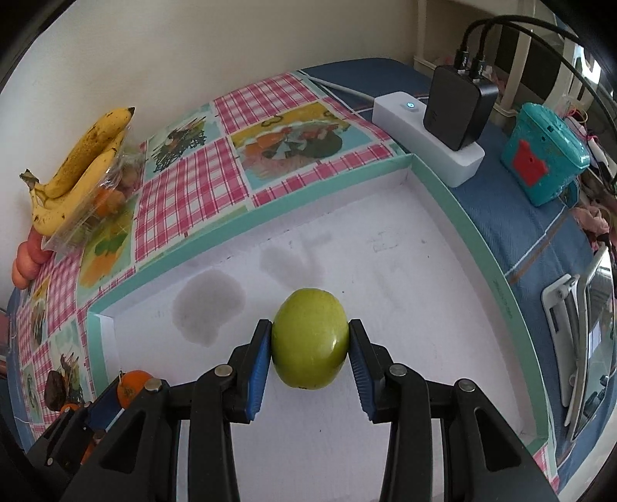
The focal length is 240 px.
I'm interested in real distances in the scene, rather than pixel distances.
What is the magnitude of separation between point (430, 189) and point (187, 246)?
0.166 metres

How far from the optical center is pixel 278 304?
14.4 cm

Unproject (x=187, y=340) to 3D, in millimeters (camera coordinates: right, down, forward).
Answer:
(-83, 51, 143)

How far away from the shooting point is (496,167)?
0.556 ft

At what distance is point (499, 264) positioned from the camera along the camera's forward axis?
133mm

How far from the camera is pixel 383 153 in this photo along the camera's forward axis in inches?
6.83

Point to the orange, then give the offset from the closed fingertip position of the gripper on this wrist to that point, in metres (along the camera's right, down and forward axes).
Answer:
(132,388), offset (-0.115, 0.043, -0.022)

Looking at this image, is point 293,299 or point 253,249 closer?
point 293,299

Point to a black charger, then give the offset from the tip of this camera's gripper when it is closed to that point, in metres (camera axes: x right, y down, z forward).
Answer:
(456, 104), offset (0.105, -0.151, -0.016)

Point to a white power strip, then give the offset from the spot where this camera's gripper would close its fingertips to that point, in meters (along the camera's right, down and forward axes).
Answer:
[424,135], offset (0.096, -0.145, 0.029)

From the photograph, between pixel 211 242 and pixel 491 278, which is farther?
pixel 211 242

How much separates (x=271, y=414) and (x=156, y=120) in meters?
0.402

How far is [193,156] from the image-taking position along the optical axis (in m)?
0.226

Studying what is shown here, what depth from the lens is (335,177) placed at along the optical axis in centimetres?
13.8

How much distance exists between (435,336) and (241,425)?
0.428ft

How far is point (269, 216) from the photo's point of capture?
0.145 m

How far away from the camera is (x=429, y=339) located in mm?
123

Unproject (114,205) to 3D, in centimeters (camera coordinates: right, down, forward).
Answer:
(-22.5, -7.0, 20.0)

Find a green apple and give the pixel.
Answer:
[308,343]

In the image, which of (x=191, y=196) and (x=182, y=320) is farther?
(x=191, y=196)

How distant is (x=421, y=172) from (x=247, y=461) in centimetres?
22.3

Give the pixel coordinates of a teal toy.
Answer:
[543, 159]
